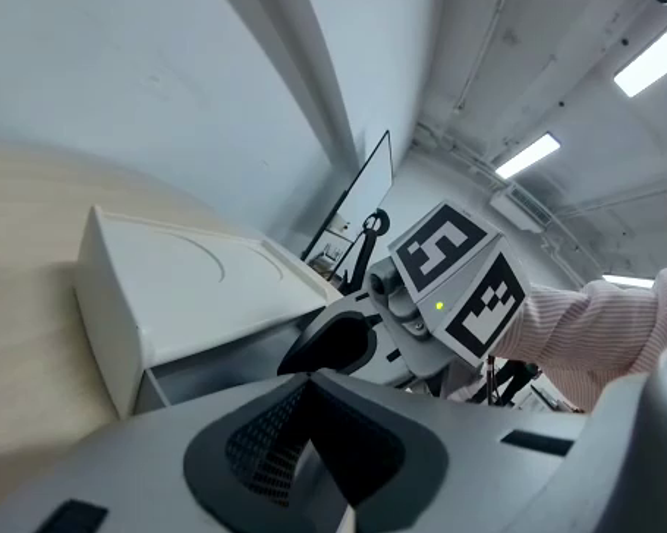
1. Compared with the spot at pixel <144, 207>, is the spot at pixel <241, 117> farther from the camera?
Yes
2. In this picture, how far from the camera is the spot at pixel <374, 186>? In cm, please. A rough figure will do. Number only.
196
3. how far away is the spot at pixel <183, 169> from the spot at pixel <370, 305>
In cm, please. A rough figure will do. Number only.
82
